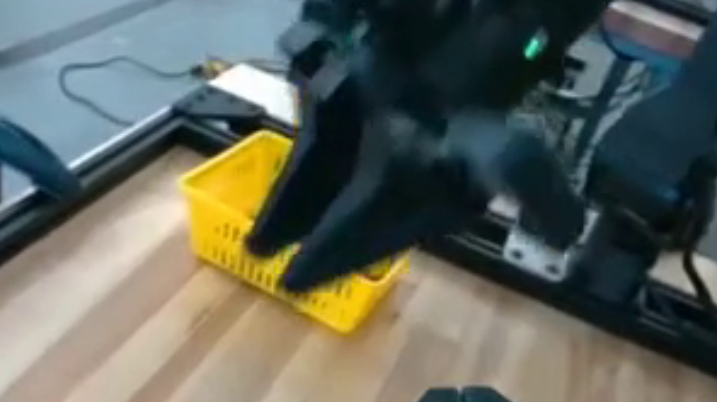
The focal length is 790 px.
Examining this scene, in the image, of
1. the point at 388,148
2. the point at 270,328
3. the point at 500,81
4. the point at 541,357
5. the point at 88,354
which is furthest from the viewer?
the point at 541,357

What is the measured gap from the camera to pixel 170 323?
0.49 meters

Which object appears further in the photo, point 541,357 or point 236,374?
point 541,357

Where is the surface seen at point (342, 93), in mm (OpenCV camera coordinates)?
(-6, -43, 330)

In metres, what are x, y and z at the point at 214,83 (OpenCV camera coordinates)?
(-0.135, -0.109, 0.767)

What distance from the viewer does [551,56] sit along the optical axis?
309 mm

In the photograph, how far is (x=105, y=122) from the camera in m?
2.42

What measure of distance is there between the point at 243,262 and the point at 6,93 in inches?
85.34

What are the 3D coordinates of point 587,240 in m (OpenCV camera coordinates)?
(0.176, 0.031, 0.596)

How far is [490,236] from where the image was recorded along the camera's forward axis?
64.5cm

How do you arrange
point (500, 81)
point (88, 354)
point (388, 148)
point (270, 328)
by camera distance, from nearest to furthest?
1. point (388, 148)
2. point (500, 81)
3. point (88, 354)
4. point (270, 328)

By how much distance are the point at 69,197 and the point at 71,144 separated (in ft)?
6.07

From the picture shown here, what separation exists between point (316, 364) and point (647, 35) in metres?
1.27

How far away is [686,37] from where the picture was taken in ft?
4.88

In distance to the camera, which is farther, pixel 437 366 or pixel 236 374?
pixel 437 366

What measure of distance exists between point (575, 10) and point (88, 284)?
338 millimetres

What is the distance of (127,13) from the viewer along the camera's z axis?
3.13 m

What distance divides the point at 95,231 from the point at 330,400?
0.20m

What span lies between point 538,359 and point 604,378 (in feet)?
0.16

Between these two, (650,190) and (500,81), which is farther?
(650,190)

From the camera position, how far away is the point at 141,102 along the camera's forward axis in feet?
8.46

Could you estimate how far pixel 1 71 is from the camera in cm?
253.6

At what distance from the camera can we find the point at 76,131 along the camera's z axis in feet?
7.67
